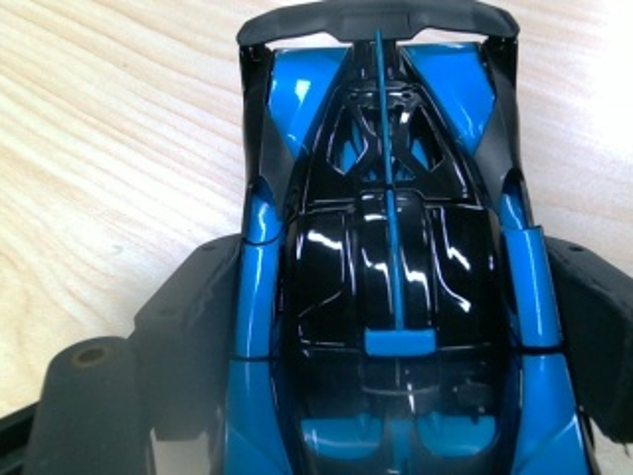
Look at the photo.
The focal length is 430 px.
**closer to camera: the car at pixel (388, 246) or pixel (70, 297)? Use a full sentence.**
Between the car at pixel (388, 246) and pixel (70, 297), the one more in the foreground is the car at pixel (388, 246).

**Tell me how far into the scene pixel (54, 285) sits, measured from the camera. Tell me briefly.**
The depth of pixel (54, 285) is 5.5 in.

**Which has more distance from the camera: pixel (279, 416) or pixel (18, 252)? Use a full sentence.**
From the camera's viewpoint, the farther of pixel (18, 252) and pixel (279, 416) is pixel (18, 252).

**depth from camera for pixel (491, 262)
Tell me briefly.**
Along the camera's viewing axis, pixel (491, 262) is 3.1 in out.

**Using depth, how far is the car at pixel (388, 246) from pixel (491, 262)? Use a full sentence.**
The segment joining the car at pixel (388, 246) and pixel (491, 262) has a length of 0.8 in.

